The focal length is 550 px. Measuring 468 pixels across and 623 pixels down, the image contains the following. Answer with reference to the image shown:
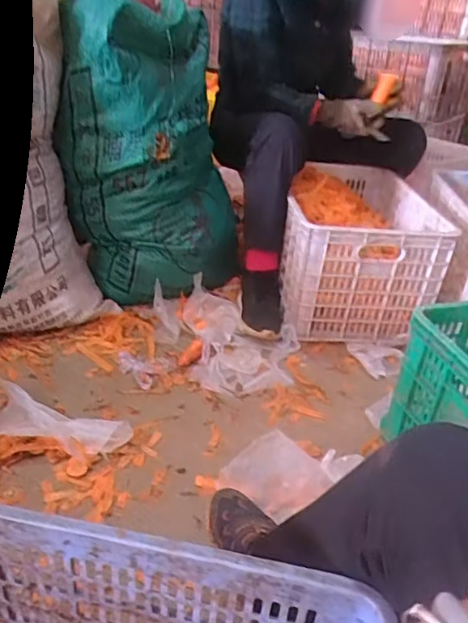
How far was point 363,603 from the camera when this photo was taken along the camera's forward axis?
45.4 cm

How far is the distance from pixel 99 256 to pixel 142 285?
127 mm

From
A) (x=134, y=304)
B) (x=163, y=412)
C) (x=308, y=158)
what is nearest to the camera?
(x=163, y=412)

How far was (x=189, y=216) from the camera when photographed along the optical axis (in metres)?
1.275

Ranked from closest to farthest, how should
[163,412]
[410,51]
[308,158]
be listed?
[163,412] → [308,158] → [410,51]

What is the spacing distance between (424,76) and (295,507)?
1.967 m

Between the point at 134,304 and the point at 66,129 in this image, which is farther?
the point at 134,304

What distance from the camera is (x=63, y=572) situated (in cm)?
51.6

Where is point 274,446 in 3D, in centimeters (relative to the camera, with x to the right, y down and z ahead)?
(6.6, 22.1, 89.4)

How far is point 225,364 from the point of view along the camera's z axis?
1153mm

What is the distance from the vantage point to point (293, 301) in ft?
4.045

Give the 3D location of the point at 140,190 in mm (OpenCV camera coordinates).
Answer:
(-204, -263, 1218)

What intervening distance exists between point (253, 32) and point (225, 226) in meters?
0.508

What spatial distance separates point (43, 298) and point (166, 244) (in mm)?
296

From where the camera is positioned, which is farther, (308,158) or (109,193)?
(308,158)

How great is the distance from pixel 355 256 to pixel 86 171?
0.601 m

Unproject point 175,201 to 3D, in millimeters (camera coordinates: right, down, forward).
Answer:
(-133, -246, 1260)

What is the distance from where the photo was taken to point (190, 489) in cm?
87.2

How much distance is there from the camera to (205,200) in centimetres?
131.5

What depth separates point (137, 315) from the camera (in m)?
1.304

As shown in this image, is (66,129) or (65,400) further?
(66,129)

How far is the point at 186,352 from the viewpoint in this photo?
1166mm

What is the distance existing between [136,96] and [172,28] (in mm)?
149
